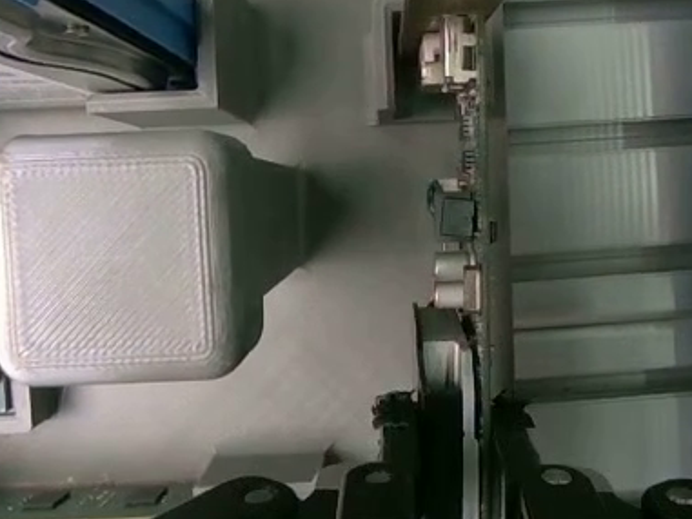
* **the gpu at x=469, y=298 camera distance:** 14.9cm
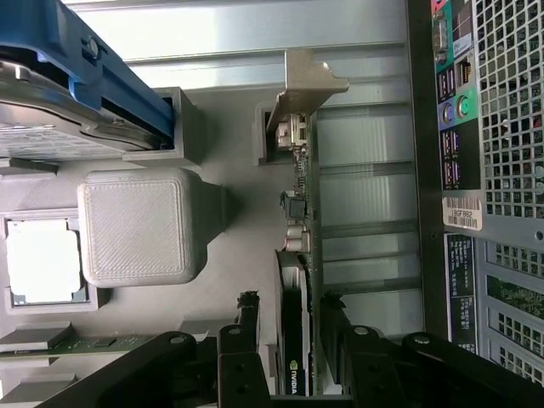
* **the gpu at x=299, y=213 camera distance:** 15.0cm
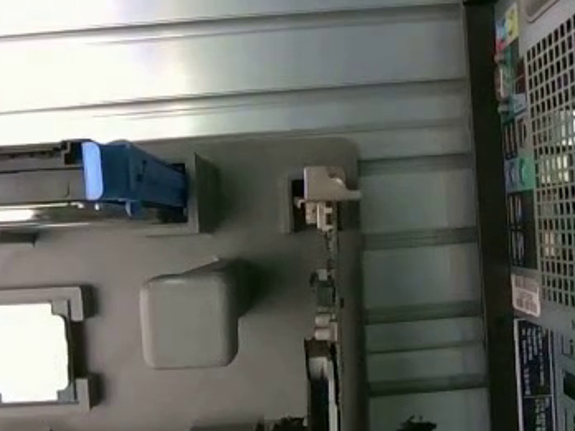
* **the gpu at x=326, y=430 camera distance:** 26.5cm
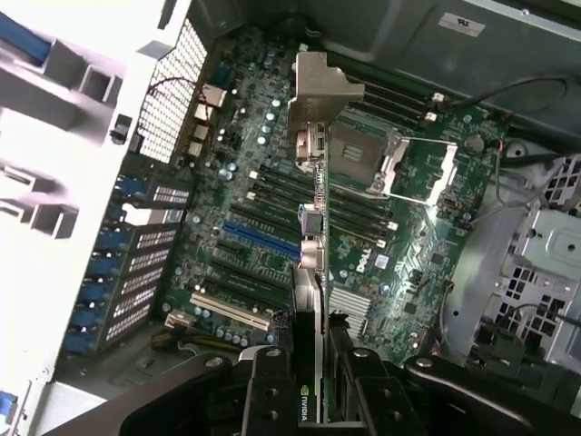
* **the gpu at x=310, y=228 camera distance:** 15.4cm
